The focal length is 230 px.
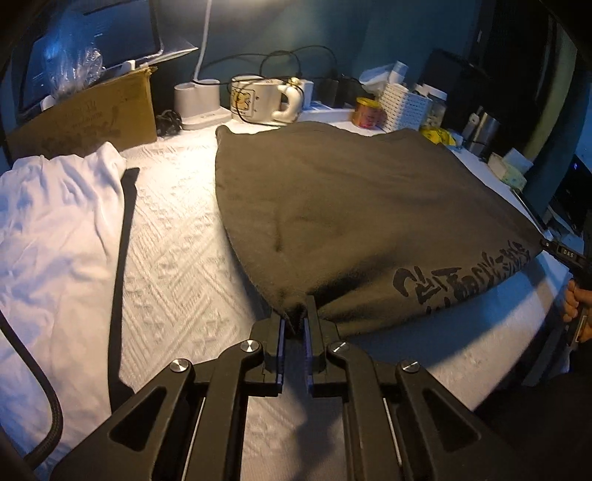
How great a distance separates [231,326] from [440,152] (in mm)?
451

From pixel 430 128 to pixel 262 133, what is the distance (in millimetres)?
416

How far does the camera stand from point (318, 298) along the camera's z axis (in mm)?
138

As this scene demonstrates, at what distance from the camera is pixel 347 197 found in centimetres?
21.8

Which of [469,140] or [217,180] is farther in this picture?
[469,140]

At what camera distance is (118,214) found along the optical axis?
0.172 metres

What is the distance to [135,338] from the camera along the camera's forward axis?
0.123 m

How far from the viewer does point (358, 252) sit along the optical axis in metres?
0.167

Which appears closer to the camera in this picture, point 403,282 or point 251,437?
point 251,437

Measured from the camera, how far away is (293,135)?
1.002ft

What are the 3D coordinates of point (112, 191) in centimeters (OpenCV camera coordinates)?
(-19.5, -5.7, 18.1)

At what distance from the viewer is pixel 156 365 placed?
0.116m

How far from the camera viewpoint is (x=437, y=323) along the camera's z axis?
0.527ft

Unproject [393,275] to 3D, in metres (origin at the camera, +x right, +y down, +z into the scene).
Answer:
(0.075, 0.023, 0.160)

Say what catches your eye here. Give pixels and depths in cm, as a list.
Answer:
- white tablecloth [185,252]: 17.7 cm
- small can [366,111]: 39.6 cm
- dark shirt [355,207]: 20.9 cm
- mug [259,100]: 33.4 cm

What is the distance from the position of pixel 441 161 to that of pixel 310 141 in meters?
0.245

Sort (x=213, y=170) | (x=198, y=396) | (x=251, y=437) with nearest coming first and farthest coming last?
(x=198, y=396)
(x=251, y=437)
(x=213, y=170)

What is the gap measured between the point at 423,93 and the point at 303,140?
0.361m
